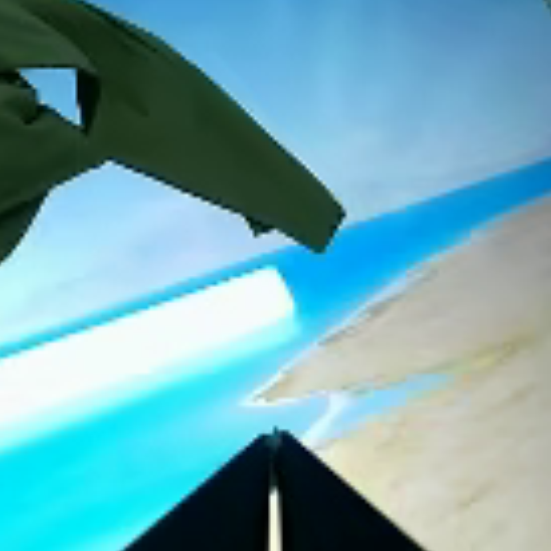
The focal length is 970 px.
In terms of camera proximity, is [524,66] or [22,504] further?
[524,66]

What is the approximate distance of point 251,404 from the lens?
63.2cm

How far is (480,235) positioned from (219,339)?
0.776 feet

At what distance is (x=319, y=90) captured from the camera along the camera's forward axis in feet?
2.56

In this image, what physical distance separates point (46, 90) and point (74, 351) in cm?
20.8

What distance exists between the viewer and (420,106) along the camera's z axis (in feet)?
2.64

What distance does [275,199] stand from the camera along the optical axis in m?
0.71

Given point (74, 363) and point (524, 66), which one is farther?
point (524, 66)

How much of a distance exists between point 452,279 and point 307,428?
175mm

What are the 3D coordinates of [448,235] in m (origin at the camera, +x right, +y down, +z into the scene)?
(0.132, -0.031, 0.748)

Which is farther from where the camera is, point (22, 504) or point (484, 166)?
point (484, 166)

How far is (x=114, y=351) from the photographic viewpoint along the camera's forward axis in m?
0.62

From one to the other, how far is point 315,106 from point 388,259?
0.465 feet

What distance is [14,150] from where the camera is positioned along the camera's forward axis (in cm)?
61.9

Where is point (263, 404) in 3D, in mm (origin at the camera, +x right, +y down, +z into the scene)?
(-8, 85, 635)

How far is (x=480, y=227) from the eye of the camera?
29.95 inches

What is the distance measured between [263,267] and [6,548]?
26.1cm

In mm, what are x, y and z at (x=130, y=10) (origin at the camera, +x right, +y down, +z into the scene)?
(-113, -208, 765)

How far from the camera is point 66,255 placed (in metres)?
0.65

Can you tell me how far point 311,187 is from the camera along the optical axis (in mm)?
727

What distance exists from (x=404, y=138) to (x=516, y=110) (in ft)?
0.39
